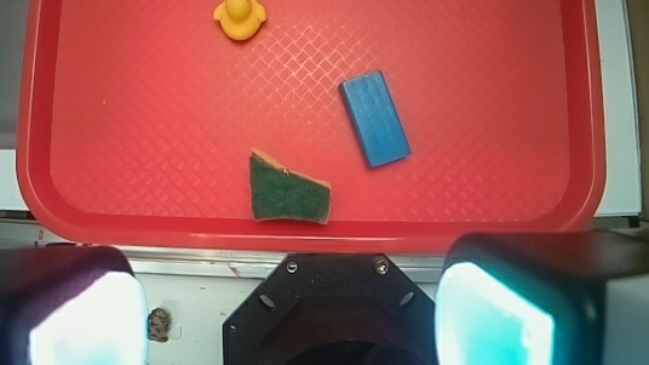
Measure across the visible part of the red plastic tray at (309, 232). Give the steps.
Actual size ≈ 42.4 cm
Edge pixels: (26, 44), (598, 44)
Size in the image = 598 - 26 = 572 px
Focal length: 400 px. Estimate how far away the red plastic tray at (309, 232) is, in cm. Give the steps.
Distance from the camera = focal length * actual size / size in the image = 400 * 42.4 / 572 = 29.7 cm
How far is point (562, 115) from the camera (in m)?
0.286
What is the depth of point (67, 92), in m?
0.300
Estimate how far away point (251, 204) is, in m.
0.264
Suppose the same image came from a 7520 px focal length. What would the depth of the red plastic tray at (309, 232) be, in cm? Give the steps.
Distance from the camera = focal length * actual size / size in the image = 7520 * 42.4 / 572 = 557.4 cm
